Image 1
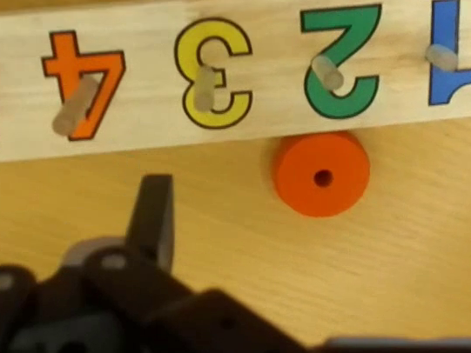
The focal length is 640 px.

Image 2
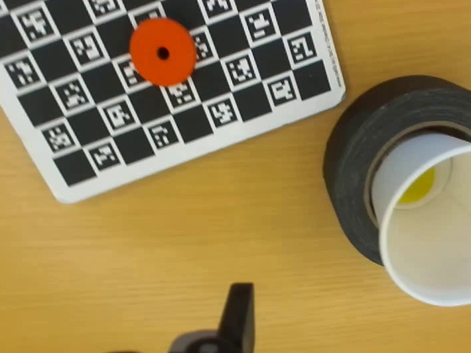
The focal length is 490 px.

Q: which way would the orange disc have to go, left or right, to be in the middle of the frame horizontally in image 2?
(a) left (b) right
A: (b)
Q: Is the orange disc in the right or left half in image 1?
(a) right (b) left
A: (a)
